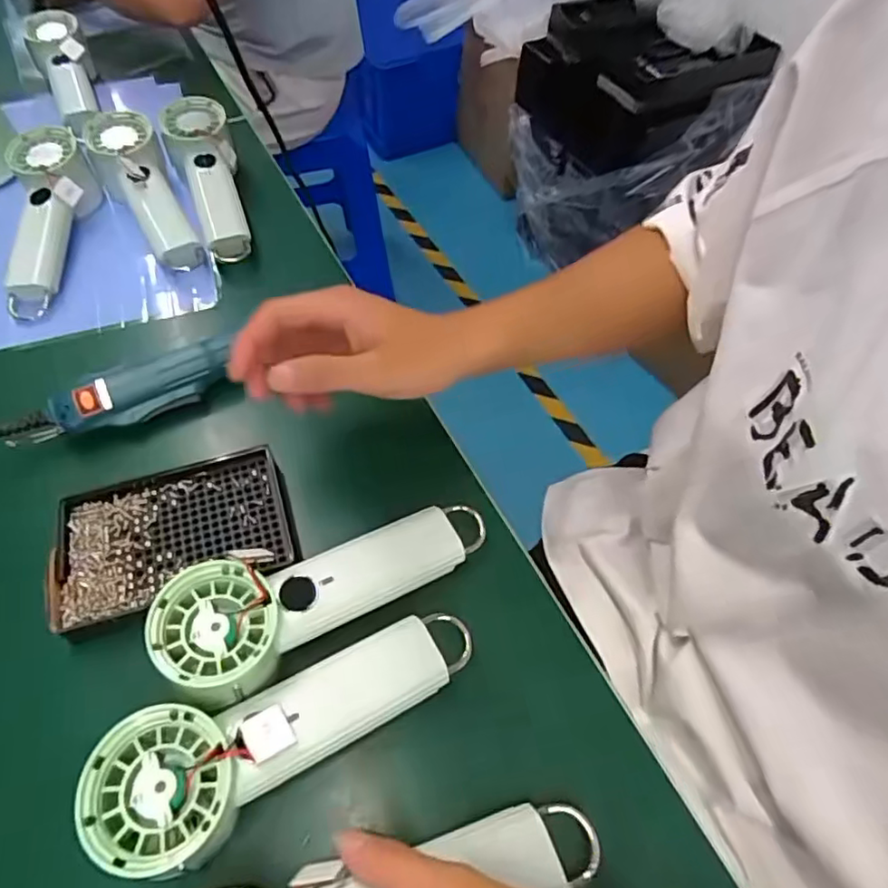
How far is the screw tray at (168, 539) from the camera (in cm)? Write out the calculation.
Opposite edges: (44, 579), (288, 495)
Physical size ≈ 16.4 cm
Size in pixels = sqrt((288 - 44)^2 + (579 - 495)^2) = 258 px
Focal length ≈ 590 px
Distance from the camera = focal length * physical size / size in pixels = 590 * 16.4 / 258 = 37.5 cm
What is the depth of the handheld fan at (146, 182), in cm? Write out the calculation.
Opposite edges: (109, 111), (176, 271)
Physical size ≈ 16.7 cm
Size in pixels = sqrt((176 - 109)^2 + (271 - 111)^2) = 173 px
Distance from the camera = focal length * physical size / size in pixels = 590 * 16.7 / 173 = 57.0 cm
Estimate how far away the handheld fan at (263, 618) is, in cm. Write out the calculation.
Opposite edges: (173, 688), (468, 507)
Physical size ≈ 19.5 cm
Size in pixels = sqrt((468 - 173)^2 + (688 - 507)^2) = 346 px
Distance from the camera = focal length * physical size / size in pixels = 590 * 19.5 / 346 = 33.3 cm
